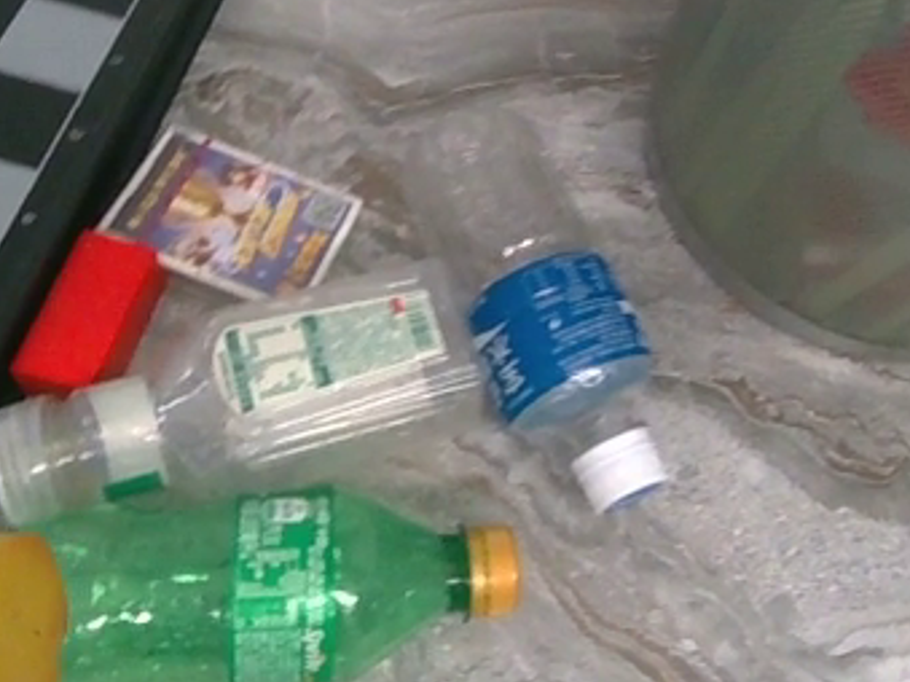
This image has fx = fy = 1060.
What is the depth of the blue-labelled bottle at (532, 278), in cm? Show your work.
Physical span ≈ 16.5 cm
Edges: (467, 112), (622, 504)
Span in the image = √((622 - 467)² + (504 - 112)²) = 422 px
Depth = focal length × physical span / span in the image = 1060 × 16.5 / 422 = 41.4 cm
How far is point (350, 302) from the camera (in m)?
0.371
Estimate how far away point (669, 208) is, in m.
0.487
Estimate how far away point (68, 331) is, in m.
0.376
